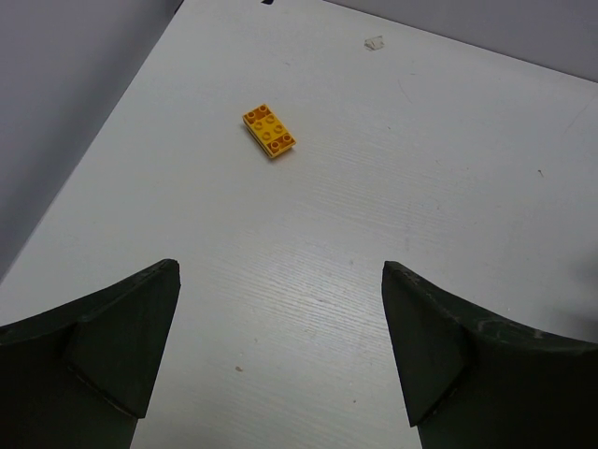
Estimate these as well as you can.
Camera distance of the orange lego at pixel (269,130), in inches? About 16.3 in from the camera.
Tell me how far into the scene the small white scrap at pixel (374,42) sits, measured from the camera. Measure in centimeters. The camera is 49.3 cm from the small white scrap at pixel (374,42).
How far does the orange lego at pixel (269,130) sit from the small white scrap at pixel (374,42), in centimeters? Roughly 21.1 cm in a straight line.
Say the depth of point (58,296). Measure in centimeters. 35.9 cm, roughly.
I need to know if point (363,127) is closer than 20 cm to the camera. nope
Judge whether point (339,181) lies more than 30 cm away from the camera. yep
